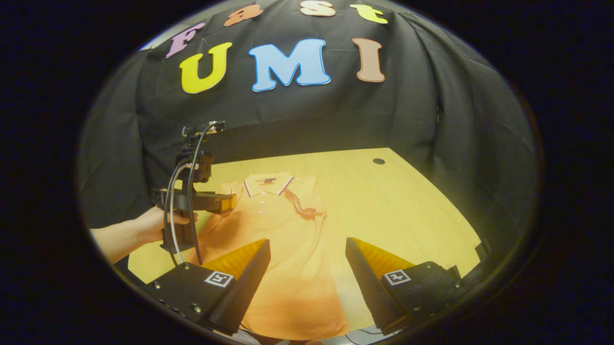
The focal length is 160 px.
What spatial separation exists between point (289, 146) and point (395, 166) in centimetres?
47.9

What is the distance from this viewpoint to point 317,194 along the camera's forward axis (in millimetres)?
444

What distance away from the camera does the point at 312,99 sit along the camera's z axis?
58.7cm

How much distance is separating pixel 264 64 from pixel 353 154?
62.3 cm

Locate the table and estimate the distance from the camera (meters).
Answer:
(397, 211), 0.369 meters

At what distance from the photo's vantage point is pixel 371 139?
0.696 meters

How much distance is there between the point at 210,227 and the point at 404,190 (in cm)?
60.7

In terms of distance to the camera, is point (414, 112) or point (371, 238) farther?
point (414, 112)

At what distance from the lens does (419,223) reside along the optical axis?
0.320 m

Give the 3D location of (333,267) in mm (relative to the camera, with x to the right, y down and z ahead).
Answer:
(53, 211, 259)

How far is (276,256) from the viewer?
0.283 m

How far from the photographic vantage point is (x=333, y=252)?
0.956 ft

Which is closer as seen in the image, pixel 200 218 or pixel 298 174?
pixel 200 218

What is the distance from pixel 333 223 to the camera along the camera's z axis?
1.189 feet

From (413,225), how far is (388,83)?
0.685 metres

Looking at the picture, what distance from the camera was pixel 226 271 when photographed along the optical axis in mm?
76

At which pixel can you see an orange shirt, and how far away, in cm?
(283,249), 30.0 cm

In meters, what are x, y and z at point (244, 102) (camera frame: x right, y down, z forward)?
(-0.277, -0.372, 0.563)

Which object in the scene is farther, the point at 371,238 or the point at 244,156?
the point at 244,156
